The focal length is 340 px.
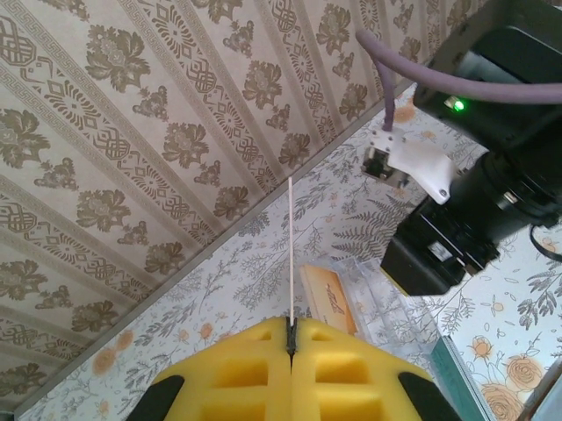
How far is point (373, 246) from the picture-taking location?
456mm

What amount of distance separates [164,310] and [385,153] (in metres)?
0.415

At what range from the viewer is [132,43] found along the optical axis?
380 millimetres

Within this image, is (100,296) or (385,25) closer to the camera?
(100,296)

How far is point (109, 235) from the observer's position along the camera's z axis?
483mm

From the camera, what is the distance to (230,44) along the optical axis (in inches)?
17.32

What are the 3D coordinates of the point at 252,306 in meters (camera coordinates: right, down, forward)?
(-0.043, 0.131, 0.470)

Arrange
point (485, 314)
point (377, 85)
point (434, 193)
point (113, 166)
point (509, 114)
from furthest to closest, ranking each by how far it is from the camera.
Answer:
1. point (377, 85)
2. point (113, 166)
3. point (485, 314)
4. point (434, 193)
5. point (509, 114)

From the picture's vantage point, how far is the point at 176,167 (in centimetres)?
48.7

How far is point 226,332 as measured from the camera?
461mm

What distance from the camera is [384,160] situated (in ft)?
0.889

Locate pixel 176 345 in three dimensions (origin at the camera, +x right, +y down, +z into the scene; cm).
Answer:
(-15.1, 18.9, 47.9)

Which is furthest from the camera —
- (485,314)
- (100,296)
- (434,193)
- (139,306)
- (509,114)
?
(139,306)

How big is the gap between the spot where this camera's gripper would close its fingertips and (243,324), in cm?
38.8

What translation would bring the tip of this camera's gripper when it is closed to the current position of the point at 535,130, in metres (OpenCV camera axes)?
(0.136, -0.079, 0.092)

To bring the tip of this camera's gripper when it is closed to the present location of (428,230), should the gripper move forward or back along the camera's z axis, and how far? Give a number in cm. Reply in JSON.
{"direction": "forward", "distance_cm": 15.6}

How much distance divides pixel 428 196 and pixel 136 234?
1.352 ft

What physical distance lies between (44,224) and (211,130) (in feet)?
0.803

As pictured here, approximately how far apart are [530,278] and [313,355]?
0.396 meters

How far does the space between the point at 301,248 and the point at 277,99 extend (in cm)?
22.9

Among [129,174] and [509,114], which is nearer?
[509,114]

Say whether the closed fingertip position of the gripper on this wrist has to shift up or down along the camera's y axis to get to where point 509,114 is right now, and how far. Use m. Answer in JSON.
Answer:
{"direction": "up", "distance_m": 0.086}

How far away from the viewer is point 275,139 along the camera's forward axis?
0.557m

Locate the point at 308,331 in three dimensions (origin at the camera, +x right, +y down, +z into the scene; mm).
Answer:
(6, 29, 82)

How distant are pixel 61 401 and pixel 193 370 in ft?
1.909

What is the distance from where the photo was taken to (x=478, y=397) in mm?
296

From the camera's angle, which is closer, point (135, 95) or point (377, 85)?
point (135, 95)
